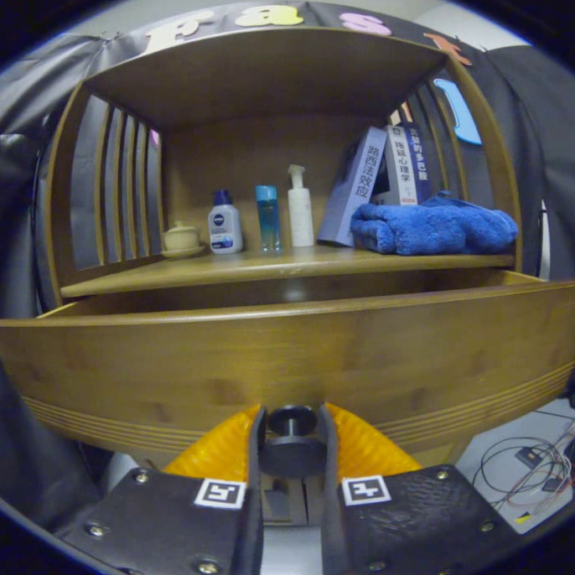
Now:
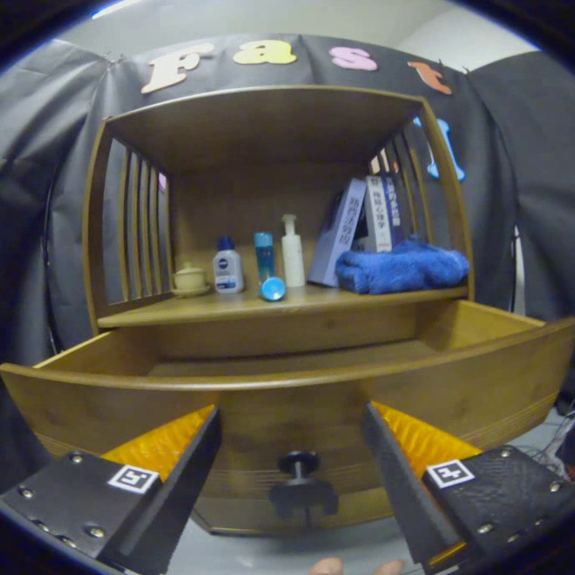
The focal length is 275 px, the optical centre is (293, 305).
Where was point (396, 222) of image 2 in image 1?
[423, 176]
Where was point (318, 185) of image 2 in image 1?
[331, 139]
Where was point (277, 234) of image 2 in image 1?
[283, 187]
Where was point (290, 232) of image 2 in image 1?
[297, 185]
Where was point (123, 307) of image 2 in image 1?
[98, 272]
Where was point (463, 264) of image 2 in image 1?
[510, 226]
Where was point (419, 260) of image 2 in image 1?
[460, 215]
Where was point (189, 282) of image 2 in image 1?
[180, 242]
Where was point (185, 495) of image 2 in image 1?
on the gripper
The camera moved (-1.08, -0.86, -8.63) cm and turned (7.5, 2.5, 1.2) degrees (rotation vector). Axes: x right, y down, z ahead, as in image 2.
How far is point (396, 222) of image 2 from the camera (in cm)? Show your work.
In image 1: (423, 176)
Lens distortion: too large to triangulate
Depth ≈ 50.6 cm
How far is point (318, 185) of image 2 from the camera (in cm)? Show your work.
In image 1: (331, 139)
Lens distortion: too large to triangulate
Depth ≈ 64.6 cm
